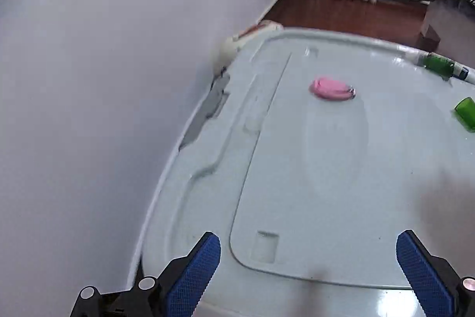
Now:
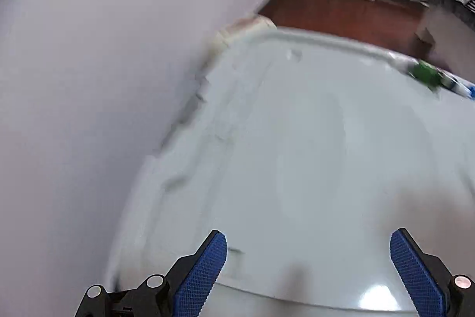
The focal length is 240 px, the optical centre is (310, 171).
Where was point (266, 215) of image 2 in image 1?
[298, 199]
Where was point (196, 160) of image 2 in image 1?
[223, 151]
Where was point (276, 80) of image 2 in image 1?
[295, 74]
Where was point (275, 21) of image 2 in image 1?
[283, 23]
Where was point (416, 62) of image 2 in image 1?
[427, 54]
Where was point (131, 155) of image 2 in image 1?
[148, 158]
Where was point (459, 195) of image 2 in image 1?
out of view
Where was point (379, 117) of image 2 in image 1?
[397, 105]
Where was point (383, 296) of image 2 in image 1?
hidden
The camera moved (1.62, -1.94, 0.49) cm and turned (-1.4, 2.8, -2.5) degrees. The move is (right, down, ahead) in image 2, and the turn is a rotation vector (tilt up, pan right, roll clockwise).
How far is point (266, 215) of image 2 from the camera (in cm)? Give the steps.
Same point in image 1: (298, 199)
Lens distortion: small
With the camera's turn undone = (298, 199) rotated by (1.4, -2.8, 2.5) degrees = (285, 192)
Shift in y = 192 - 215 = -23 px
Pixels from centre = 192 - 171 = 21 px
Depth = (focal length * move down - pixels from centre * move ahead) / shift = (240 * (-1.94) - 21 * 0.49) / (-23) = (-465.6 - 10.29) / (-23) = -475.89 / (-23) = 20.7 cm
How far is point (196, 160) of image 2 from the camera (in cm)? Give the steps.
Same point in image 1: (223, 151)
Lens distortion: too large to triangulate
Depth by eye ~ 21.8 cm
